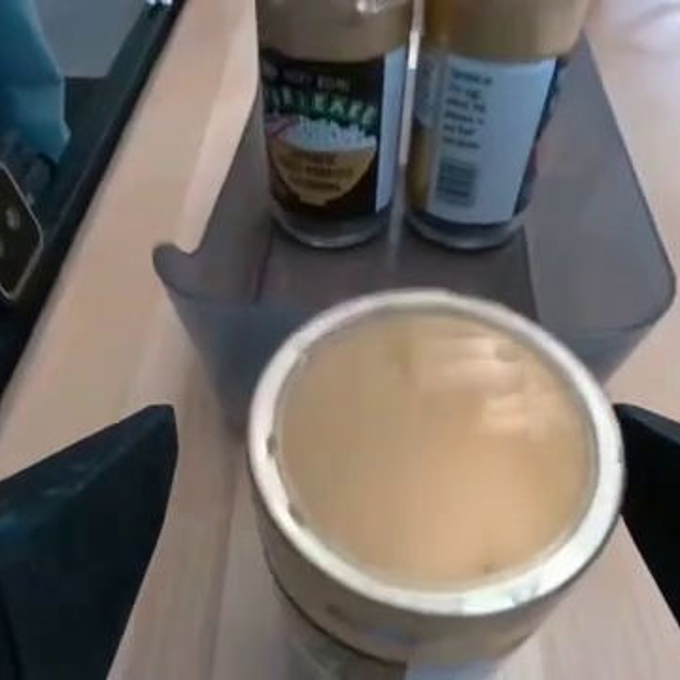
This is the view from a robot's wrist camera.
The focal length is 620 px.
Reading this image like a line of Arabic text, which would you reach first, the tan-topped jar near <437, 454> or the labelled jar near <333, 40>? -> the tan-topped jar
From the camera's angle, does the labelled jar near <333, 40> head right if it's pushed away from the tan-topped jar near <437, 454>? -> no
